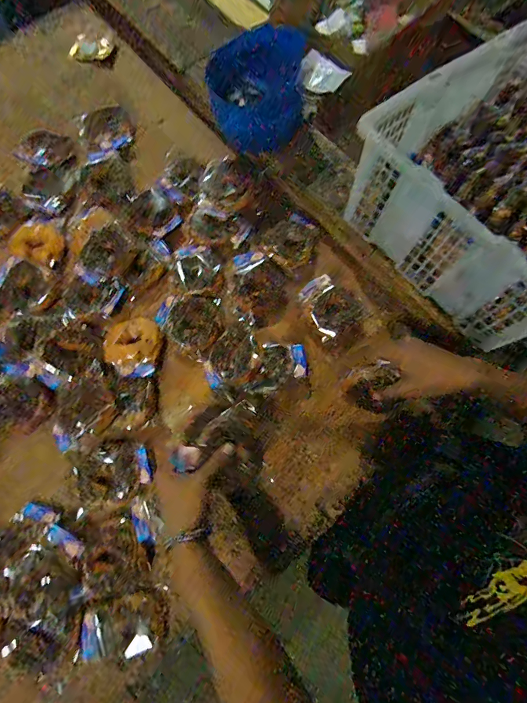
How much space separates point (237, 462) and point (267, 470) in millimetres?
46

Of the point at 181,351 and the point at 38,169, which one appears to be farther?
the point at 38,169

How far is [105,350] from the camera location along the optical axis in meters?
0.58

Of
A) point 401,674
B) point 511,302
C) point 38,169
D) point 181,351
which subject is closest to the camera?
point 401,674

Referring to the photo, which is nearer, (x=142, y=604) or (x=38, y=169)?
(x=142, y=604)

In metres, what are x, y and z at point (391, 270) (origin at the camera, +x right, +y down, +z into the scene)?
(0.199, -0.125, 0.576)

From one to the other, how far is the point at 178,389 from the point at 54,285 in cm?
27.3

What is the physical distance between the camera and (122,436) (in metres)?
0.56

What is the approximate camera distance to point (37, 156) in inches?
27.80

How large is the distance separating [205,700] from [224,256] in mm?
587

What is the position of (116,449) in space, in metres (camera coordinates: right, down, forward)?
(-0.217, 0.144, 0.550)

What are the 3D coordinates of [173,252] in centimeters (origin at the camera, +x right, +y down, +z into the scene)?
(-15.6, -17.1, 64.2)

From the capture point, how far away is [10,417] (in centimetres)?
54.7

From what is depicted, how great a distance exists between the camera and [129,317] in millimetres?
605

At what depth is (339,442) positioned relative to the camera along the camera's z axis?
0.55 m

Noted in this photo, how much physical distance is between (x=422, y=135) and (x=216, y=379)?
0.52 meters

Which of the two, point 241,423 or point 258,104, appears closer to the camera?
point 241,423

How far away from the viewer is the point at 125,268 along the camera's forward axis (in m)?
0.63

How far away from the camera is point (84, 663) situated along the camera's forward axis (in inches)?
18.87

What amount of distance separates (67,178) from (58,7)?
41.8 cm

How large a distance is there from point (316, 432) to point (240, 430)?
0.378 ft

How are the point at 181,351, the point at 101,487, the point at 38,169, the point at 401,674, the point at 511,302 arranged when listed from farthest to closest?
the point at 38,169 → the point at 181,351 → the point at 101,487 → the point at 511,302 → the point at 401,674

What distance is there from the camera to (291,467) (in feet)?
1.80
